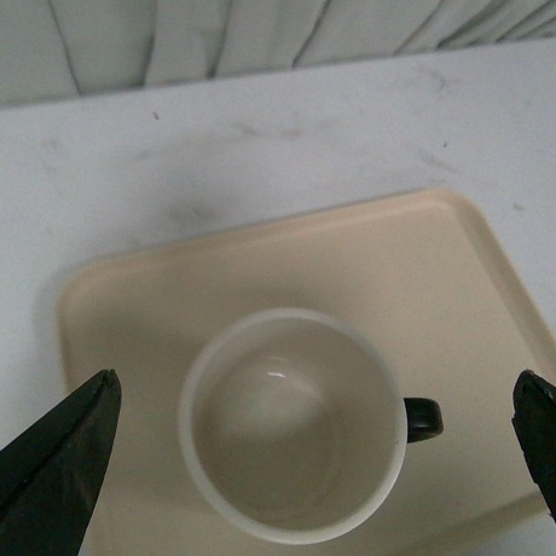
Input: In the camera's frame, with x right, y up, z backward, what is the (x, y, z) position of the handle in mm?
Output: [73, -63, -219]
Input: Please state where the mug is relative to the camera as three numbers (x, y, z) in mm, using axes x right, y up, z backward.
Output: [19, -85, -273]
